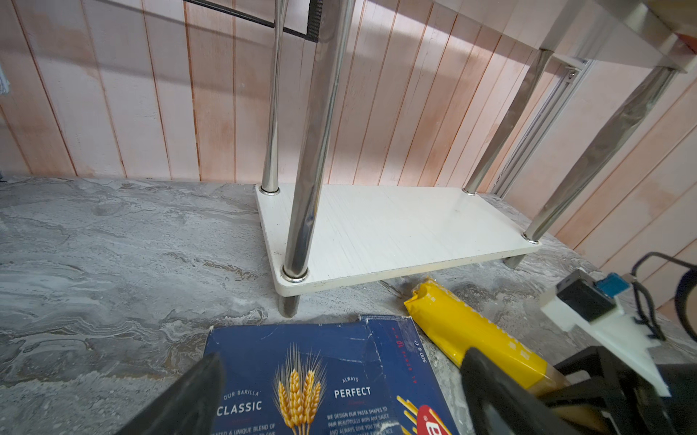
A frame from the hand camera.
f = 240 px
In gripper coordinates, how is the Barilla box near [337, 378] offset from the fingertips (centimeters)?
left 0.4 cm; down 9.3 cm; forward 5.2 cm
